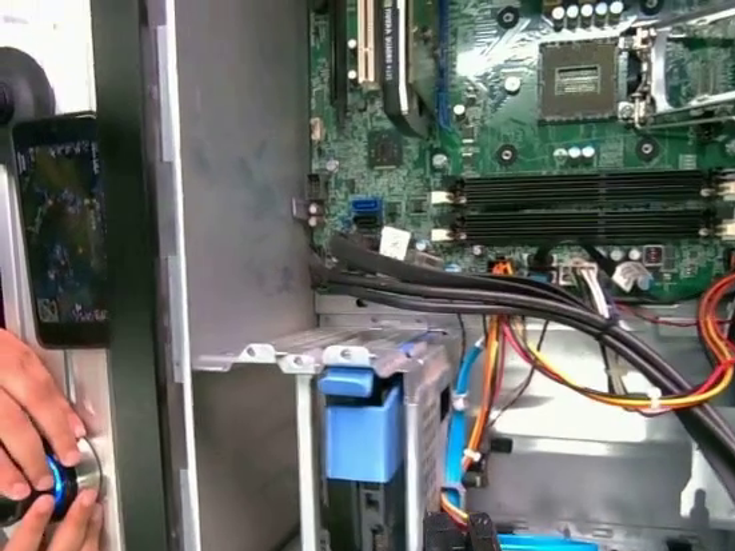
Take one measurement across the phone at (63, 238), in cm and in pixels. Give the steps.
True size ≈ 16.7 cm
Endpoints: (52, 117), (74, 347)
Size in the image = √((74 - 52)² + (347 - 117)²) = 231 px
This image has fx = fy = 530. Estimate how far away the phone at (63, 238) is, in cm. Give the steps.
Distance from the camera = focal length × true size / size in the image = 530 × 16.7 / 231 = 38.3 cm
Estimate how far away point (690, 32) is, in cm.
27.2
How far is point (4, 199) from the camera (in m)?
0.397
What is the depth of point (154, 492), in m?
0.186
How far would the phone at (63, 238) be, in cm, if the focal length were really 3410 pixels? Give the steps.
Distance from the camera = focal length × true size / size in the image = 3410 × 16.7 / 231 = 246.5 cm
